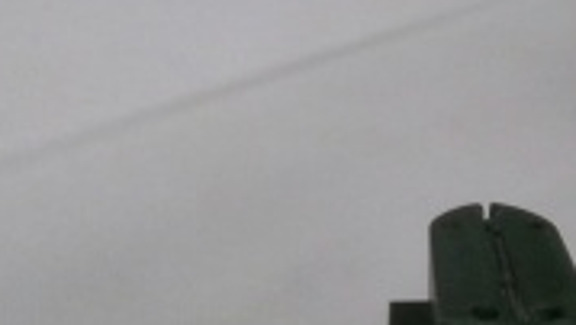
### Report the depth value at the surface at (82, 204). Give it in inches.
7.7

### whats closer to the camera the surface at (378, 53) or the surface at (162, 239)
surface at (162, 239)

### Along the viewing direction, how far away is the surface at (416, 217)? Give it in inches.
7.8

### At what distance from the camera does the surface at (304, 120) appear? Give it in inches.
9.1

### which is nearer, the surface at (313, 88) or the surface at (352, 172)
surface at (352, 172)

